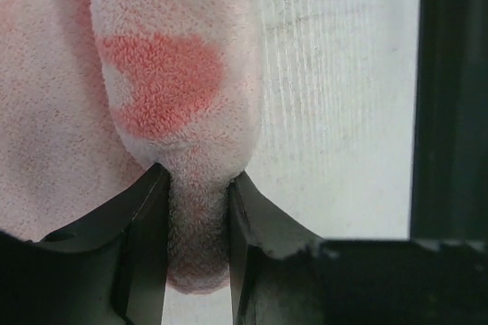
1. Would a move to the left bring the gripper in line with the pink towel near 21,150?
yes
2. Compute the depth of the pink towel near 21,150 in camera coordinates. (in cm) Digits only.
14.1
